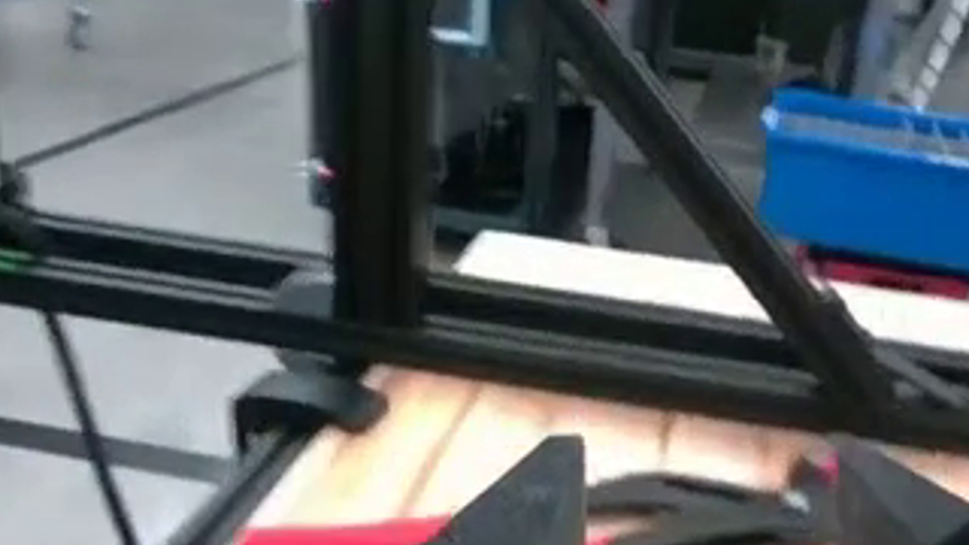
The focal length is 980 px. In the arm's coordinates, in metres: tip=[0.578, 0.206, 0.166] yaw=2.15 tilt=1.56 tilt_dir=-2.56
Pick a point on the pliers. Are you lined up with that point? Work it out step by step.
Pliers: at (713, 519)
Going straight down, the gripper lands: below the image
Gap right in the image: about 0.029 m
Gap up in the image: about 0.207 m
Image right, in the arm's axes = (cos(yaw), sin(yaw)) = (cos(2.15), sin(2.15)) = (-0.547, 0.837)
Image up, in the arm's axes = (-sin(yaw), cos(yaw)) = (-0.837, -0.547)
Move = gap right * image right + gap up * image up = 0.029 * (-0.547, 0.837) + 0.207 * (-0.837, -0.547) = (-0.189, -0.089) m
Target = tip + move = (0.578, 0.206) + (-0.189, -0.089) = (0.389, 0.117) m
Distance to move = sqrt((-0.189)^2 + (-0.089)^2) = 0.209 m
Lined up (within 0.02 m)? 0.209 >= 0.02, so no
